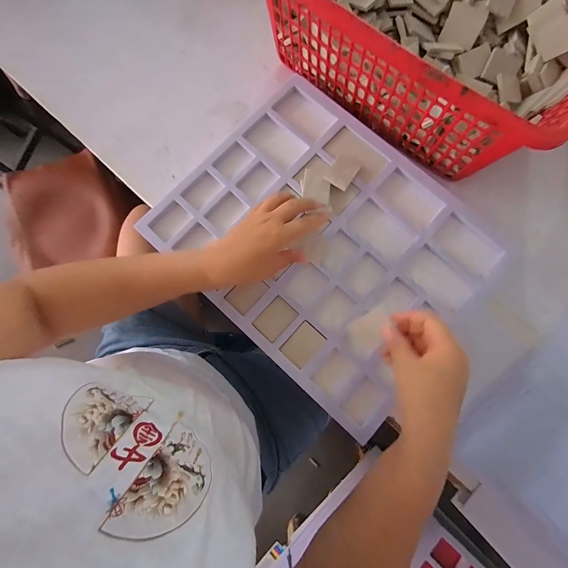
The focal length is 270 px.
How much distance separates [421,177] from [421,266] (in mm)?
137

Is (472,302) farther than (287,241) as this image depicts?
Yes

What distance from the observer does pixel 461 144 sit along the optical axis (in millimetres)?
381

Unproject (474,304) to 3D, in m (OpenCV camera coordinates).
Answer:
(0.258, 0.028, 0.369)

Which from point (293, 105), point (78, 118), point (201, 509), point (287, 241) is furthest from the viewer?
point (78, 118)

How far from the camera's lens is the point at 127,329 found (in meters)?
0.472

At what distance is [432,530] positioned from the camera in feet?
1.712

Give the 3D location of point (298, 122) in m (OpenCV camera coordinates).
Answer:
(0.024, -0.258, 0.436)

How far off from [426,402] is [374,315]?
0.132 meters

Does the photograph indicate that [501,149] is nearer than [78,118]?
Yes

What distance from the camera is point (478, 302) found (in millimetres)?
370

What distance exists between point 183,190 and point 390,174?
12.15 inches

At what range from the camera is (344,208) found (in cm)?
39.2

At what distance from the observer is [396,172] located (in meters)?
0.406

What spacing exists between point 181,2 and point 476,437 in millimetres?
1099

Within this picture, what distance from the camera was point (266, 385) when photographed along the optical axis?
1.672ft

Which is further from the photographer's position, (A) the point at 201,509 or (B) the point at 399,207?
(B) the point at 399,207

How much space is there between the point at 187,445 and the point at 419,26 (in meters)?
0.653

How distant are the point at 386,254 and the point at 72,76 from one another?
108.7cm

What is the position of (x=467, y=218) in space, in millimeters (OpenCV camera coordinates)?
(270, -96, 402)

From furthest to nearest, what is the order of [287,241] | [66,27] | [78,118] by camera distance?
1. [78,118]
2. [66,27]
3. [287,241]

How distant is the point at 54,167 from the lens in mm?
675

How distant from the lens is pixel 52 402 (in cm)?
20.3
